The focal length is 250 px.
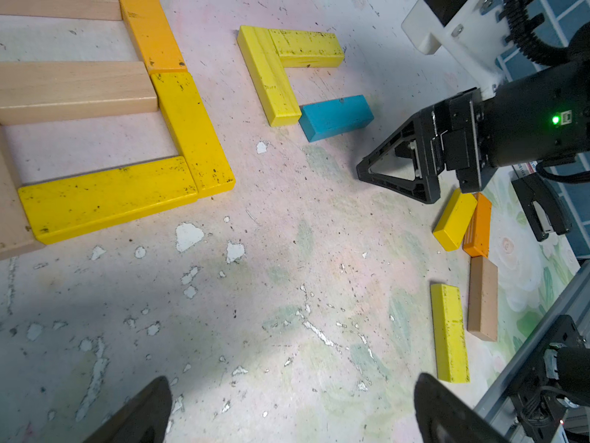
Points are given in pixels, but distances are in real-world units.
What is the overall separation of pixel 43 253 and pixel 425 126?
10.03 inches

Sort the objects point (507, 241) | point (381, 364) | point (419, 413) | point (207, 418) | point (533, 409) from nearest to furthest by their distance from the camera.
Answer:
point (419, 413) → point (207, 418) → point (381, 364) → point (533, 409) → point (507, 241)

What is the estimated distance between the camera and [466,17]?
0.177m

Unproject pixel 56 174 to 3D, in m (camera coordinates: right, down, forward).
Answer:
(-0.149, -0.027, 0.155)

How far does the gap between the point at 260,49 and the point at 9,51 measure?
174 millimetres

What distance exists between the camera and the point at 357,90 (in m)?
0.307

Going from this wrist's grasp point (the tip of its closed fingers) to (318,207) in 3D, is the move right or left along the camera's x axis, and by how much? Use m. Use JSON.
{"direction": "right", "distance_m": 0.023}

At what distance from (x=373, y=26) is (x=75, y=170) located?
1.282ft

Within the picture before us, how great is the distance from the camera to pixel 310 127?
0.243 meters

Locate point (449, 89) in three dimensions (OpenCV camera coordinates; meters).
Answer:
(0.247, -0.196, 0.413)

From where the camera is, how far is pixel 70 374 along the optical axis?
13.0 cm

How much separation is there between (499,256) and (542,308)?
108mm

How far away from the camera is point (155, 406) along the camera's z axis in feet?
0.254

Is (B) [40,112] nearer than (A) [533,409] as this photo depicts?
Yes

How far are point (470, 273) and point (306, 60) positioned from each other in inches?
11.85

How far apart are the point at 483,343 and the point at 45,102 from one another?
0.441 meters

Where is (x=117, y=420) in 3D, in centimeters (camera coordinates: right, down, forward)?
(-5.1, 5.3, 6.7)

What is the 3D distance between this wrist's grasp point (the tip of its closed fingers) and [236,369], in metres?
0.092

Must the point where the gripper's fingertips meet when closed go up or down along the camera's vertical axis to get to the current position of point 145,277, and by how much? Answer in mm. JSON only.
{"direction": "up", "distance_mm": 22}

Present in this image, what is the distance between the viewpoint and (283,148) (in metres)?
0.236

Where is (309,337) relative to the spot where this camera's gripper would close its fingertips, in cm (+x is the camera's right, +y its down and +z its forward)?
(1.3, 3.2, 10.2)

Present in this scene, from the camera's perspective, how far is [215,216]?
0.189 meters

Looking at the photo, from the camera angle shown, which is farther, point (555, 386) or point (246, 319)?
point (555, 386)

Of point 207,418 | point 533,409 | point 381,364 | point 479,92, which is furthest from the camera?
point 533,409

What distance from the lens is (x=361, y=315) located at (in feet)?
0.726

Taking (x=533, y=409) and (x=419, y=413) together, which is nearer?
(x=419, y=413)

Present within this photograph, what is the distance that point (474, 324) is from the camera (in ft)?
0.893
